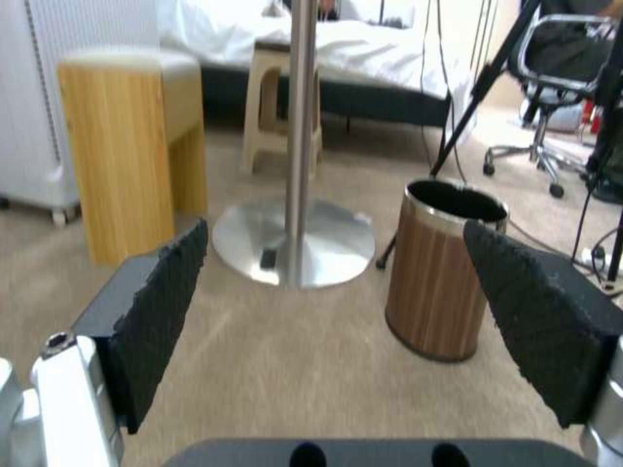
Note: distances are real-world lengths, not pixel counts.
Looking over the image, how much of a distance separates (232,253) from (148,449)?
0.499m

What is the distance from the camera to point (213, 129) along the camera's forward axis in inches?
85.58

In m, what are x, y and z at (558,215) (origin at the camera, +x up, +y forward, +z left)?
(0.060, 1.466, -1.168)

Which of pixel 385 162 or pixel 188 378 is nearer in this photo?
pixel 188 378

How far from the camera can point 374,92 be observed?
1.953 metres

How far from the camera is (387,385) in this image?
25.83 inches

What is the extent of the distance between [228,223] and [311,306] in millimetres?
438

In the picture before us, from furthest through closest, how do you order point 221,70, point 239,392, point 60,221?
point 221,70, point 60,221, point 239,392

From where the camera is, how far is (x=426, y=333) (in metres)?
0.691

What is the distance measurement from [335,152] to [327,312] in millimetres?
1376

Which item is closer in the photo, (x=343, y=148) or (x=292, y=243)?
(x=292, y=243)

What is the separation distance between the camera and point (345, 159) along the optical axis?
6.416 ft

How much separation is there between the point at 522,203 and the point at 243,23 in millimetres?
1767

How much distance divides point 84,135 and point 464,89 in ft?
5.349

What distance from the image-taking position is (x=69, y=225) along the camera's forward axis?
3.358ft

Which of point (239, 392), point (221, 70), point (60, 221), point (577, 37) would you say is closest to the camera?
point (239, 392)

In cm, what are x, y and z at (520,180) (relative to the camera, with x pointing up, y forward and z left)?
(23.3, 186.5, -125.3)

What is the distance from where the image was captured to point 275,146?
5.148 ft

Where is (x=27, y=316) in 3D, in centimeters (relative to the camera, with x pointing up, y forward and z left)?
(-14.1, 70.2, 63.6)

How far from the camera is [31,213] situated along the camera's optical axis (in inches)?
41.77

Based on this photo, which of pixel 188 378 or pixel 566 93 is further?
pixel 566 93

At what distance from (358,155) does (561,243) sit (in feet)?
3.774

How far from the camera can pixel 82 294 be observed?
0.776 meters
